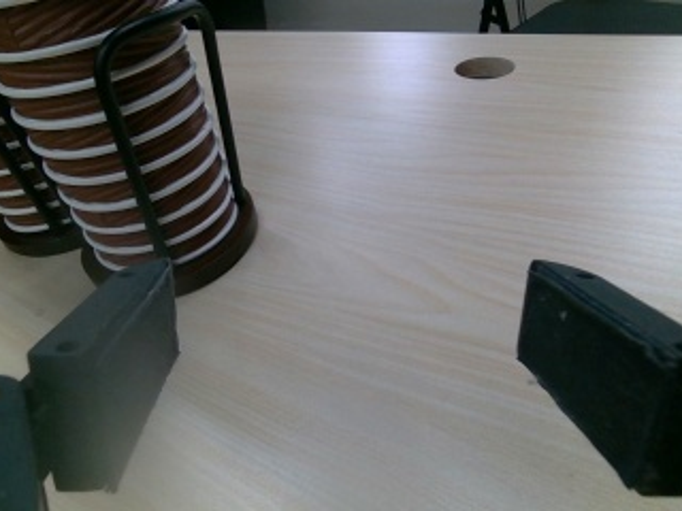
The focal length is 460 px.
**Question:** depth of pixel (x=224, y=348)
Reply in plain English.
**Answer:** The depth is 21.9 cm.

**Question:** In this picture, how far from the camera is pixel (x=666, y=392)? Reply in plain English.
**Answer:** 6.8 cm or so.

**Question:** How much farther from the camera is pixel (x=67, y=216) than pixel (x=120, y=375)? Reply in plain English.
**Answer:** Roughly 21.3 cm farther from the camera.

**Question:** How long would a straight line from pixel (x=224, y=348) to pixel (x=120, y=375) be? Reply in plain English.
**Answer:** That's roughly 15.1 cm.

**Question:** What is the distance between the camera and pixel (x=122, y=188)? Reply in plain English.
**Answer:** Depth: 20.8 cm.

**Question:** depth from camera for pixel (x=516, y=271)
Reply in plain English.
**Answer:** Its depth is about 23.4 cm.

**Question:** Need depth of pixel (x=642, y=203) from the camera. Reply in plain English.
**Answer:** Its depth is about 26.1 cm.

